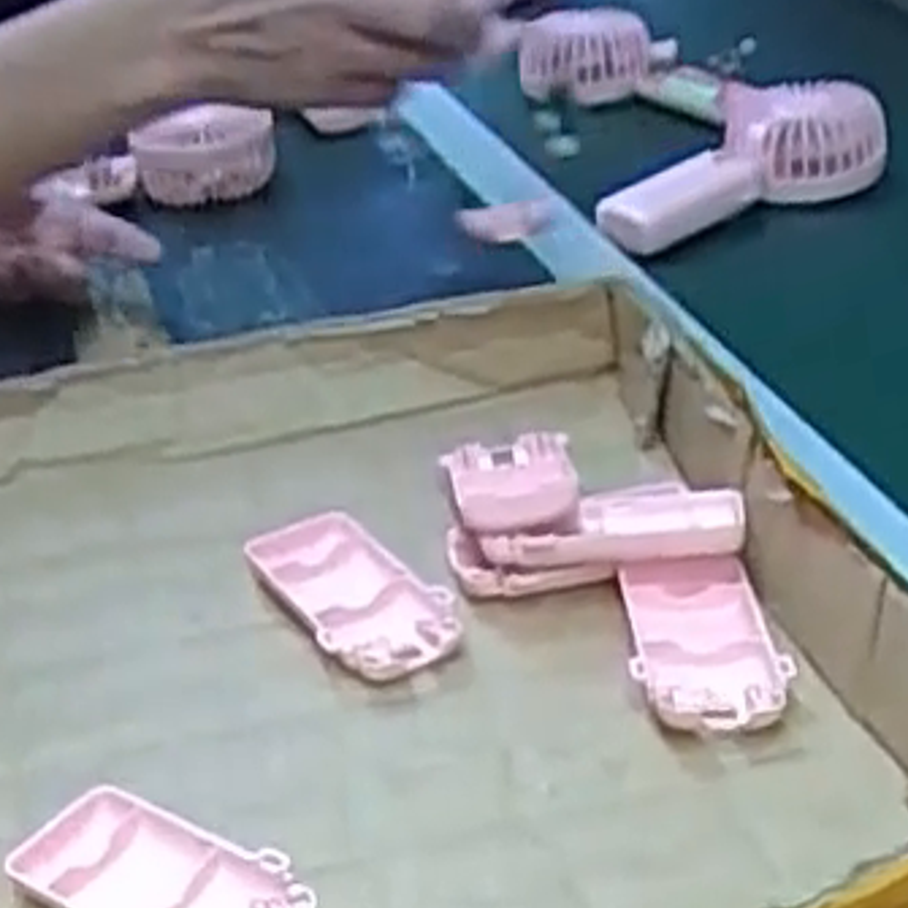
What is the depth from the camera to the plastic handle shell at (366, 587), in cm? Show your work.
Opposite edges: (262, 533), (437, 665)
Real size across the line of sight ~ 8.1 cm
Apparent size = sqrt((437 - 262)**2 + (665 - 533)**2) = 219 px
Focal length ~ 1600 px
Depth = focal length * real size / apparent size = 1600 * 8.1 / 219 = 59.2 cm
